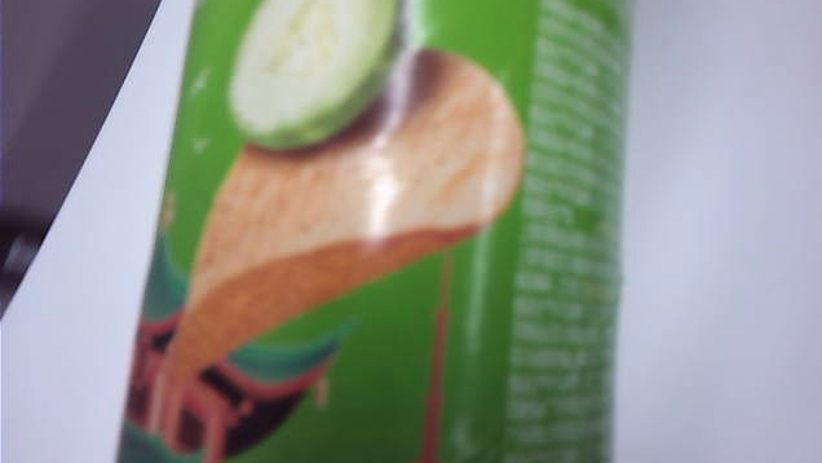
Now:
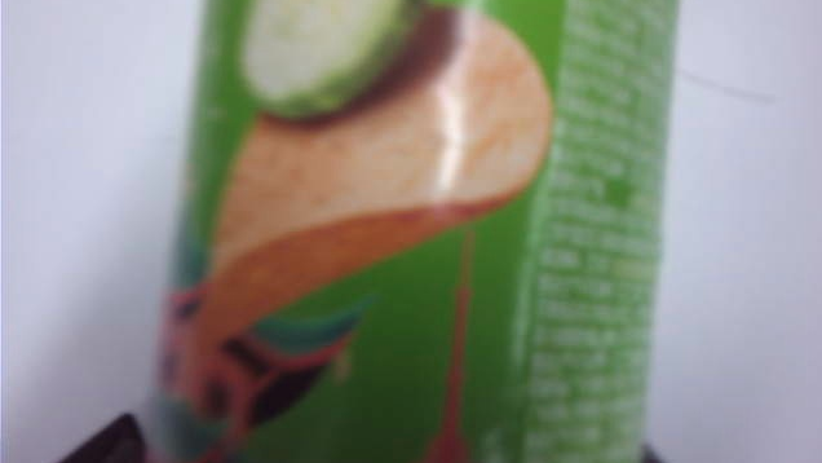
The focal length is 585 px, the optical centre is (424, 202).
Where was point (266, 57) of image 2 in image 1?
moved
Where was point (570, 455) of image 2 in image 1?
moved
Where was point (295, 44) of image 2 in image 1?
moved
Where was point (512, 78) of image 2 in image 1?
moved
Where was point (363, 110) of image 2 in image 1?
moved
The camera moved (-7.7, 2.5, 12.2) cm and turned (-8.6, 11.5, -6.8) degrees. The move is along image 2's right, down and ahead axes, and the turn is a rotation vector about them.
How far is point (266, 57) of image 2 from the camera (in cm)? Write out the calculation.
In image 1: it moved, so can't triangulate
Depth by eye: about 6.7 cm
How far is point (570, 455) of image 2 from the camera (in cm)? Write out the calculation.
In image 1: it moved, so can't triangulate
Depth by eye: about 6.5 cm
